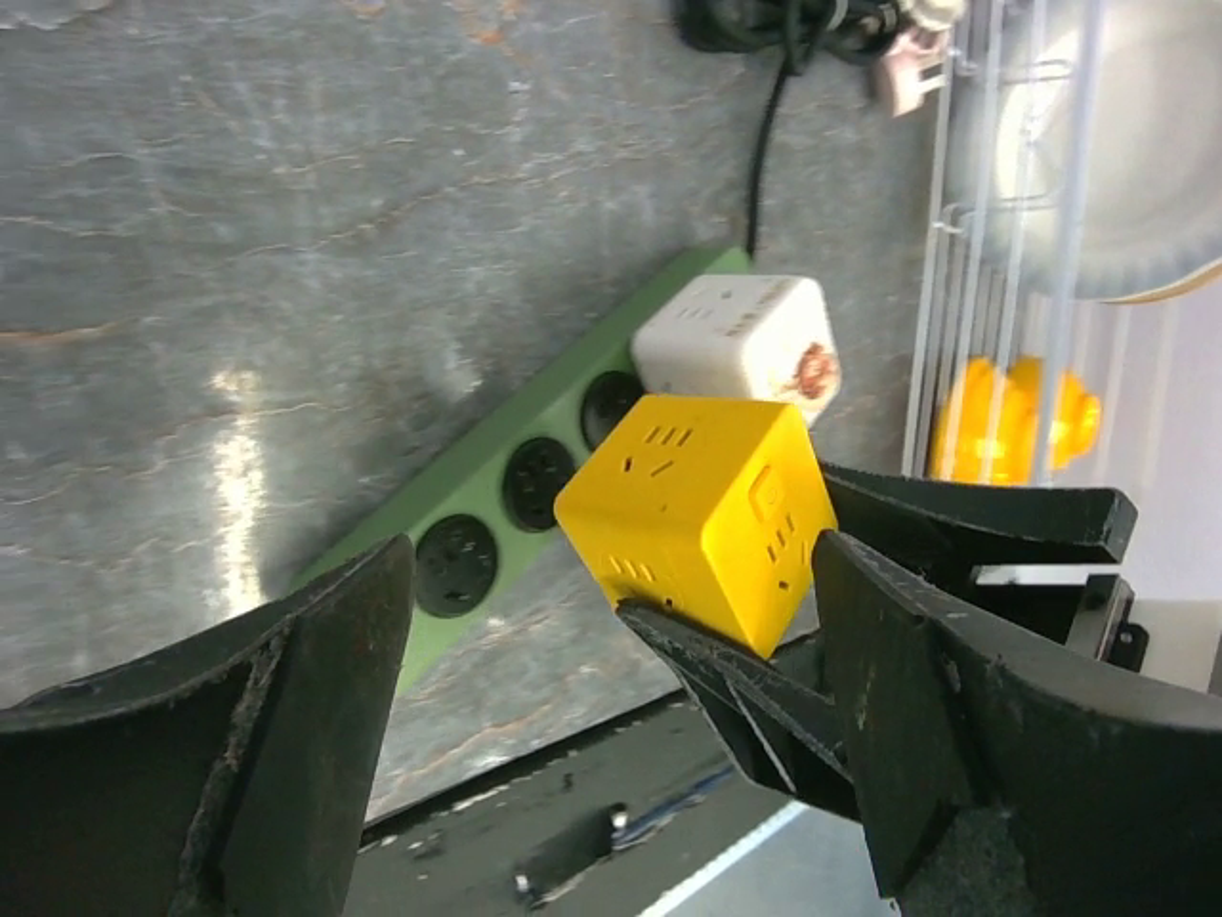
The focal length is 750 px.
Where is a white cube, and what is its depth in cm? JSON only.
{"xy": [739, 335], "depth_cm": 26.7}
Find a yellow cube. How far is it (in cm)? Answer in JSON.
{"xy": [694, 514], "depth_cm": 20.2}
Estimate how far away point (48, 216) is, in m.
0.19
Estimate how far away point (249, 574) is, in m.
0.24
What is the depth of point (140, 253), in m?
0.21
